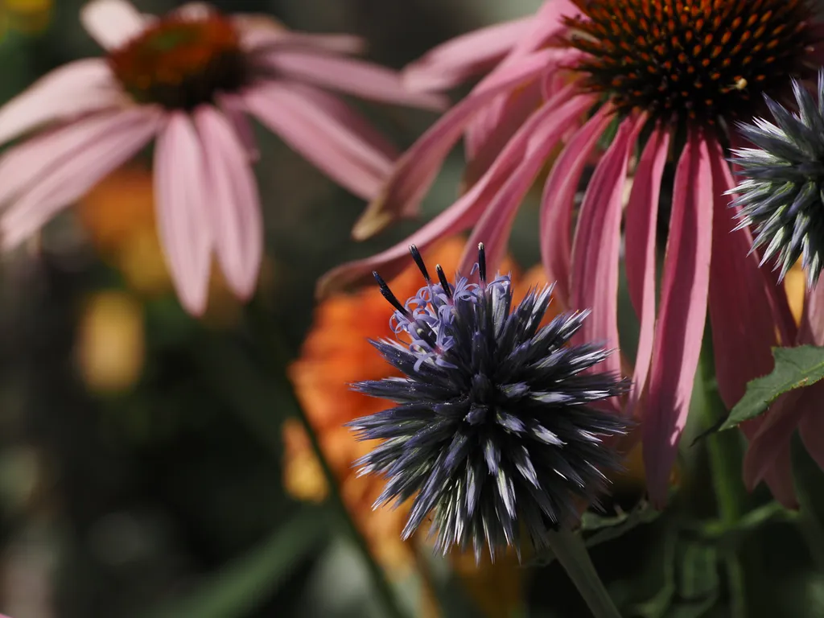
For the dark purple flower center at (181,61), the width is 2.5 centimeters.
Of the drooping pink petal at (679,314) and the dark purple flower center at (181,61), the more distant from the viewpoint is the dark purple flower center.
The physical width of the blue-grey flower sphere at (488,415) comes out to 3.8 centimeters.
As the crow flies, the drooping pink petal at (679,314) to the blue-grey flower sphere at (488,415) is 3.5 centimeters.
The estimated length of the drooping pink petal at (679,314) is 5.0 centimeters.
